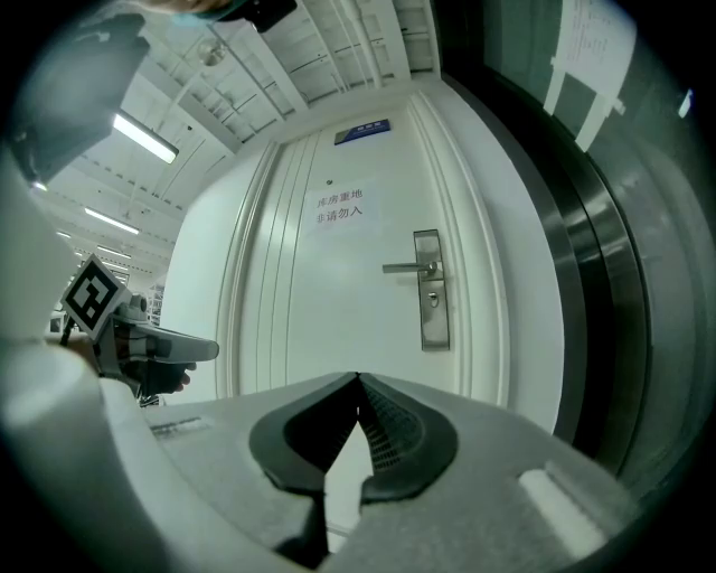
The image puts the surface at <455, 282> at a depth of 0.380 meters.
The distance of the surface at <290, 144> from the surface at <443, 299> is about 1.275 meters.
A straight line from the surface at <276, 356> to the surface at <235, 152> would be 2.059 meters long.
